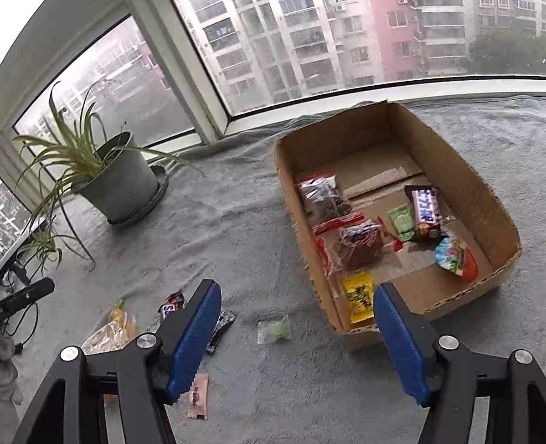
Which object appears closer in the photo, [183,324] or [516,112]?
[183,324]

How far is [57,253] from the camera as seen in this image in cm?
51.5

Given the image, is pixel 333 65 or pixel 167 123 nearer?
pixel 333 65

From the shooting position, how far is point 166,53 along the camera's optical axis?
1.194 ft

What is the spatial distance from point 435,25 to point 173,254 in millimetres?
531

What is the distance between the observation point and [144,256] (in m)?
0.39

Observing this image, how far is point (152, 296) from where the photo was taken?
33.2 centimetres

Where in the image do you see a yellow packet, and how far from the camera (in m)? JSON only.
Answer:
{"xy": [358, 293], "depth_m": 0.229}

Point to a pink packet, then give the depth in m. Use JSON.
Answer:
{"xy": [198, 396], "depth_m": 0.229}

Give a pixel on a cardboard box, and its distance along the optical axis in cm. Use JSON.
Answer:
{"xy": [481, 187], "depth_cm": 19.7}

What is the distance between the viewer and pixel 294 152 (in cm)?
35.3

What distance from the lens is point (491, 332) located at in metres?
0.17

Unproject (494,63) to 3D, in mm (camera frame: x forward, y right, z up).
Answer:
(320, 387, 281)

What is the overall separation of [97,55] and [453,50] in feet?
2.18

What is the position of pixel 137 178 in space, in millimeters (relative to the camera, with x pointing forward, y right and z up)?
(431, -229, 71)

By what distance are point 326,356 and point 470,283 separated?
0.471 feet

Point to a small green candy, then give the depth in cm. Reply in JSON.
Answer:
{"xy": [274, 330], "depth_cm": 24.9}

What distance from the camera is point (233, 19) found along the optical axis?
1.187 ft

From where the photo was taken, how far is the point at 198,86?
42.7 cm

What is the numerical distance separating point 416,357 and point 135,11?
0.50 metres
